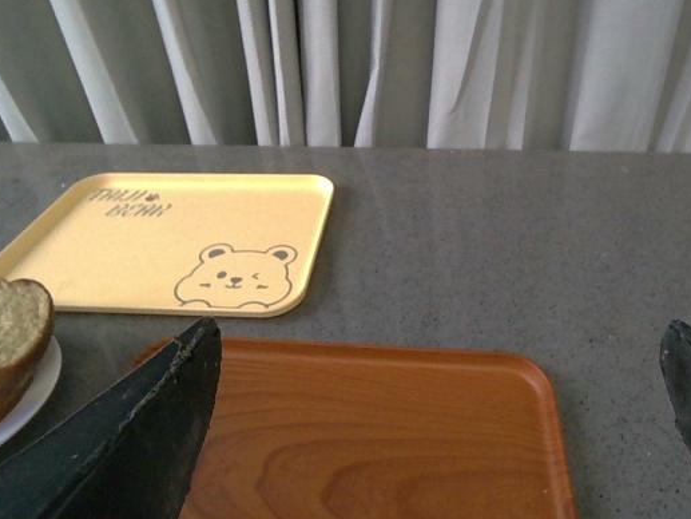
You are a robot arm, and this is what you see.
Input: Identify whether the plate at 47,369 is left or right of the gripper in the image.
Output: Left
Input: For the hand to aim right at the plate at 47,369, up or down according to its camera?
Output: Down
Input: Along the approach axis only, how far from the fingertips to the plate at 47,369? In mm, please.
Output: 188 millimetres
